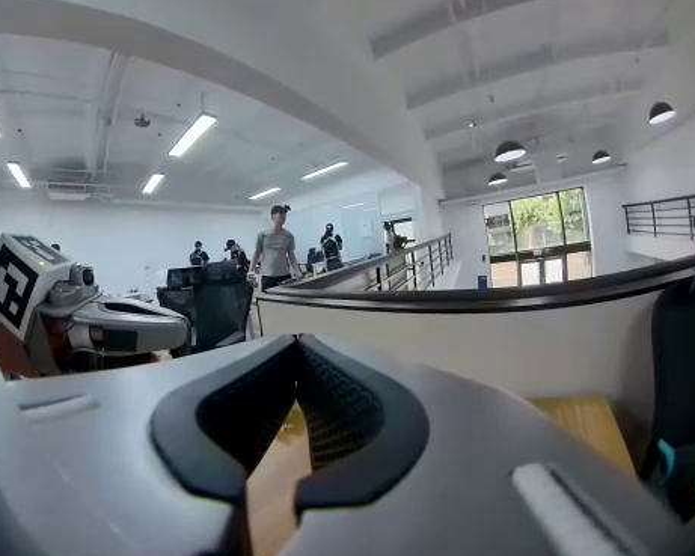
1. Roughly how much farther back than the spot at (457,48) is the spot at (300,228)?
The depth gap between the spot at (457,48) and the farther spot at (300,228) is 4.01 m.
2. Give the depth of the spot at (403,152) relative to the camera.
The distance from the camera to the spot at (403,152) is 2.88 m.
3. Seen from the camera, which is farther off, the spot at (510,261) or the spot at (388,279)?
Of the spot at (510,261) and the spot at (388,279), the one with the larger depth is the spot at (510,261).
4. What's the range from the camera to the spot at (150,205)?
In camera coordinates, the spot at (150,205) has a depth of 4.28 m.
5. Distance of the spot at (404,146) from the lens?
The spot at (404,146) has a depth from the camera of 2.99 m.
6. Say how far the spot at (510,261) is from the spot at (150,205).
A straight line from the spot at (510,261) to the spot at (150,205) would be 10.09 m long.
